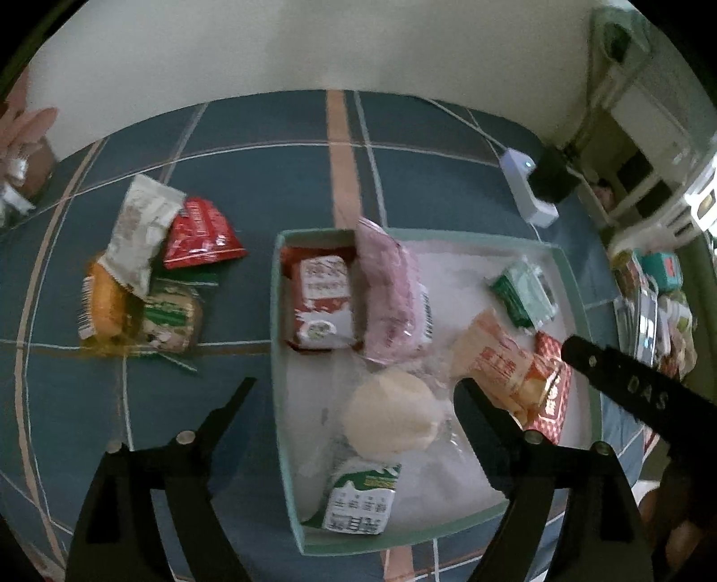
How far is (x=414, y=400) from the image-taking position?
0.500 feet

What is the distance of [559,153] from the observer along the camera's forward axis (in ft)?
0.681

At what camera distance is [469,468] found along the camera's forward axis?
6.98 inches

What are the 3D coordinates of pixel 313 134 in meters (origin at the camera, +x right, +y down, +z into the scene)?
(-0.051, -0.207, 0.280)

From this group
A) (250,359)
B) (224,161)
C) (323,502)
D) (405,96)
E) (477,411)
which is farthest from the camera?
(405,96)

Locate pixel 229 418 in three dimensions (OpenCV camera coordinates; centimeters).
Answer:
(-4.2, 3.7, 7.9)

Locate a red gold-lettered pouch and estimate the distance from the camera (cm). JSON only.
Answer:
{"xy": [553, 394], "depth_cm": 19.3}

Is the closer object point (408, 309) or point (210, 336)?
point (408, 309)

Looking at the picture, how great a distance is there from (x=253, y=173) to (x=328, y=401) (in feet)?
0.762

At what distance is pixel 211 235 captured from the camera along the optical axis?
189mm

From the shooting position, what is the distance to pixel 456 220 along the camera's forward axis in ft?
0.852

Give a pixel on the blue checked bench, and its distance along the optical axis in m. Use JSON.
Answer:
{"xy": [251, 188], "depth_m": 0.241}

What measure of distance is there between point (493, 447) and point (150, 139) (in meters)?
0.487

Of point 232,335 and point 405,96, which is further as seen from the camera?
point 405,96

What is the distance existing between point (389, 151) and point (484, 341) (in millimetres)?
239

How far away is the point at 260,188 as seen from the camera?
0.242 meters

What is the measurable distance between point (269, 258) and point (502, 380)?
0.203 m

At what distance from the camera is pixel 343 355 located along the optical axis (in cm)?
19.5

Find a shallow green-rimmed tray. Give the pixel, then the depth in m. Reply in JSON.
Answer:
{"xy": [280, 403], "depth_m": 0.167}

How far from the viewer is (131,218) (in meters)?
0.151
